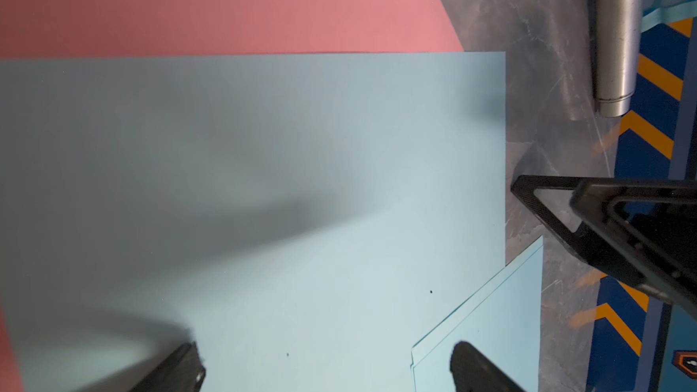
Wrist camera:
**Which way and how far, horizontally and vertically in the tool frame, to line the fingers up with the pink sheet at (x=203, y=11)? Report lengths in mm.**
left by 41, up by 102

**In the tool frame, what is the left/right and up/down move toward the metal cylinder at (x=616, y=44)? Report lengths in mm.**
right by 303, up by 105

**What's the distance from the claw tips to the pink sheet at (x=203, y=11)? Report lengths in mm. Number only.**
118

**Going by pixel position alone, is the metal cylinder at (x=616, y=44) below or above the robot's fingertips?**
above

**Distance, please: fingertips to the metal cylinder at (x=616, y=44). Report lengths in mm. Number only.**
410

